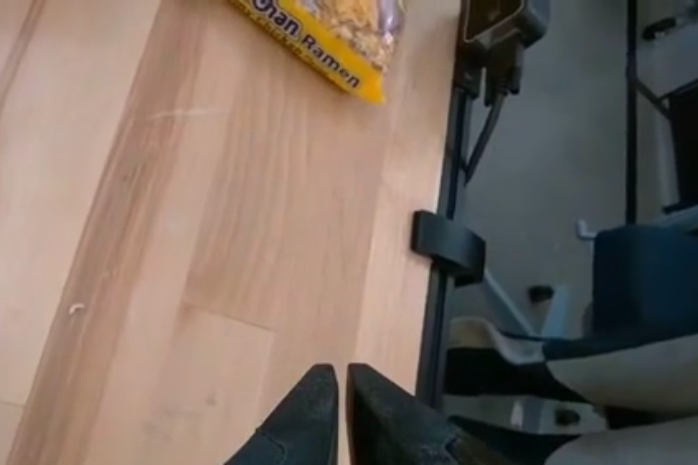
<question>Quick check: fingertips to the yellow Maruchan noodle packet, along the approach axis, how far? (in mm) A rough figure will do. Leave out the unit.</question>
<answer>193</answer>
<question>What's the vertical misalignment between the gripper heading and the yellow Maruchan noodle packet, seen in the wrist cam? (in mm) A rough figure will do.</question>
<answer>up: 91</answer>
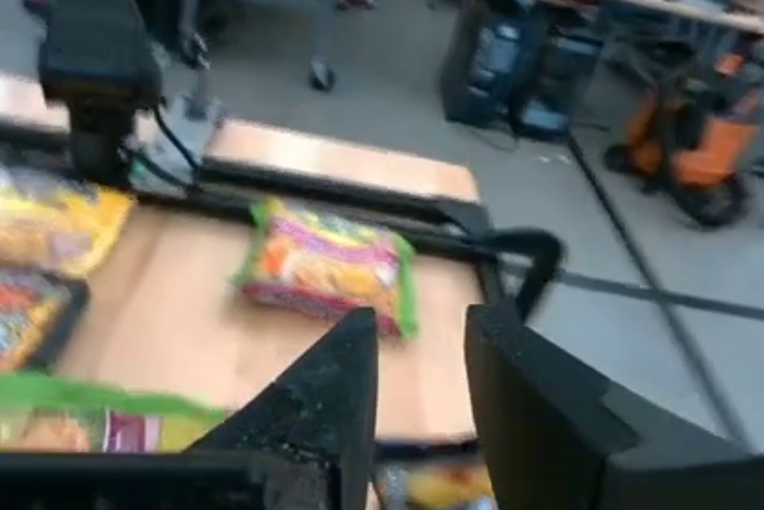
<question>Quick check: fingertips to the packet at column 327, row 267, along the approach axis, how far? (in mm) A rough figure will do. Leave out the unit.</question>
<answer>343</answer>
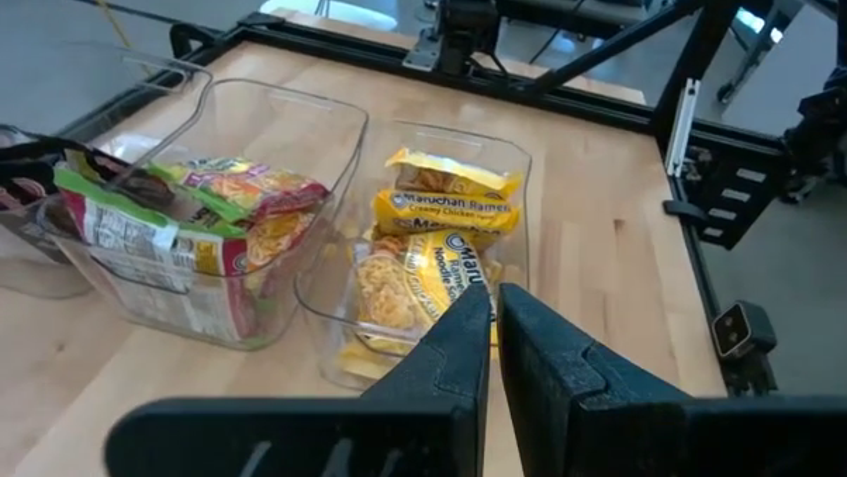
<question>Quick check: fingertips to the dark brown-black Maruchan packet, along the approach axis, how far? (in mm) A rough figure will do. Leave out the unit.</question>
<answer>230</answer>
